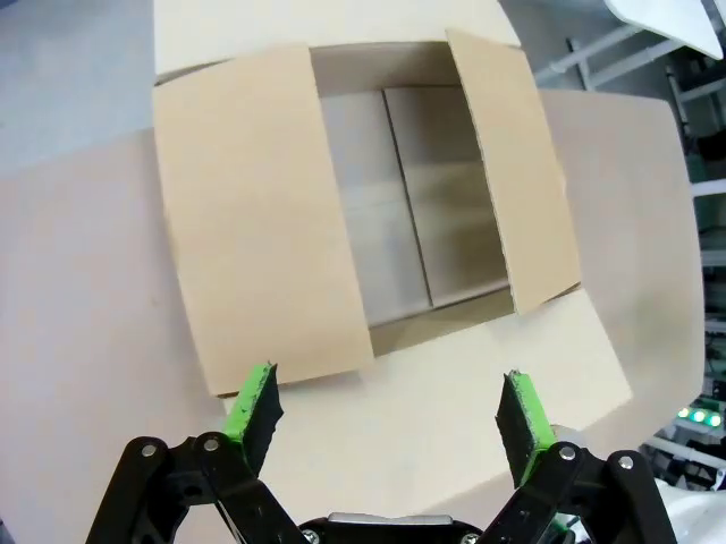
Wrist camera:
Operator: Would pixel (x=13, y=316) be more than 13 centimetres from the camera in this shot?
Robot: Yes.
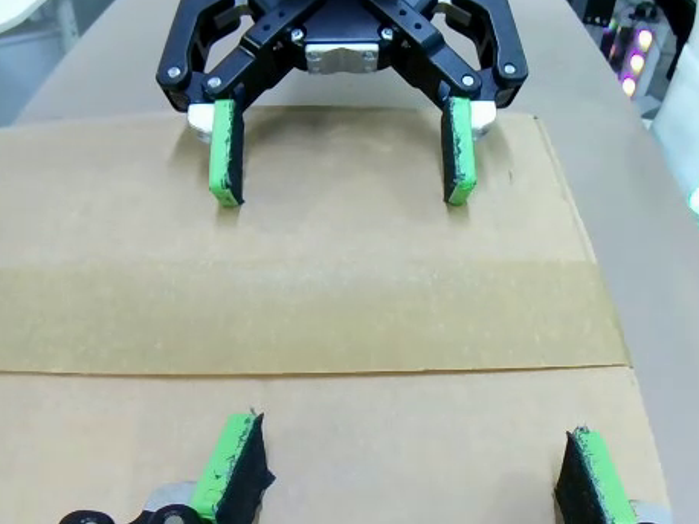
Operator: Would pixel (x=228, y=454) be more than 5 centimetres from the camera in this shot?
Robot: Yes.
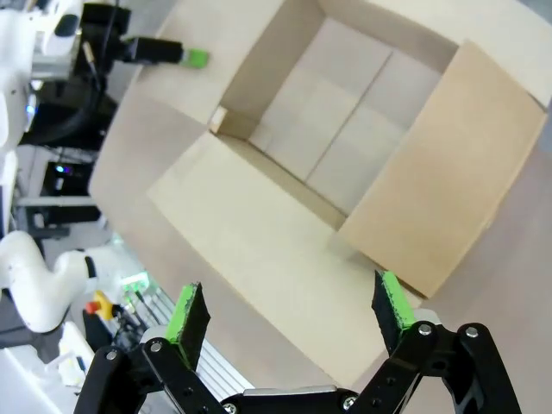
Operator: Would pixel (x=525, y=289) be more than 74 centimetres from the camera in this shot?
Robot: No.
